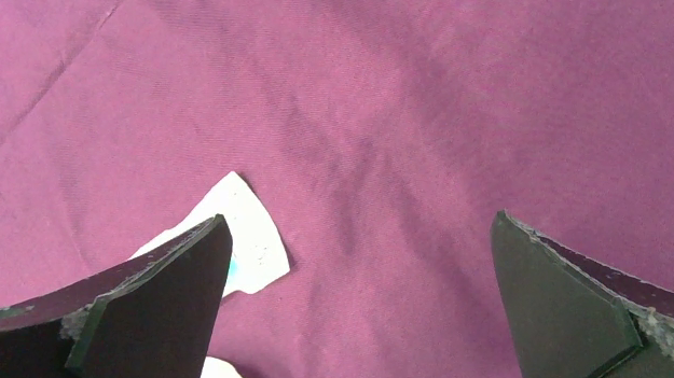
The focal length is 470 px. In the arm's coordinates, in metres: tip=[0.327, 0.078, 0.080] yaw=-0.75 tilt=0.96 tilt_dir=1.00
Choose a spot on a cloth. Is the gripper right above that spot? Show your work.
Cloth: pixel (435, 70)
Where the gripper would land: (399, 217)
Error right in the image: about 0.017 m
Error up in the image: about 0.068 m
Image right, in the arm's axes = (cos(yaw), sin(yaw)) = (cos(-0.75), sin(-0.75)) = (0.732, -0.682)
Image up, in the arm's axes = (-sin(yaw), cos(yaw)) = (0.682, 0.732)
Move = error right * image right + error up * image up = 0.017 * (0.732, -0.682) + 0.068 * (0.682, 0.732) = (0.059, 0.038) m
Goal = tip + move = (0.327, 0.078) + (0.059, 0.038) = (0.386, 0.116) m
Length of the move = sqrt(0.059^2 + 0.038^2) = 0.070 m
Lined up (within 0.02 m)? 0.070 >= 0.02, so no
